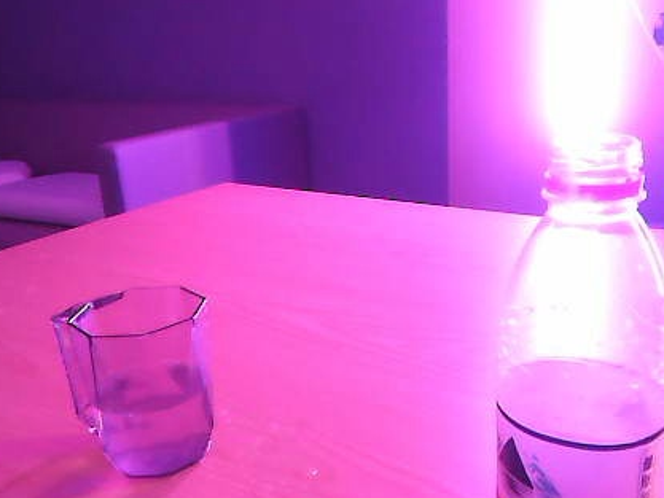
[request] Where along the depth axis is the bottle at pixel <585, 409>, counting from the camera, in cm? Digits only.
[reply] 25.0
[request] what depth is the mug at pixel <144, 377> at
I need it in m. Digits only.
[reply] 0.424
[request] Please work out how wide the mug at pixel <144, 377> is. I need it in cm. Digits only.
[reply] 8.4
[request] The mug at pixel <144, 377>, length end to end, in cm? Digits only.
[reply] 11.9
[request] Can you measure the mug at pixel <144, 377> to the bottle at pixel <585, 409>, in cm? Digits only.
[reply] 27.0
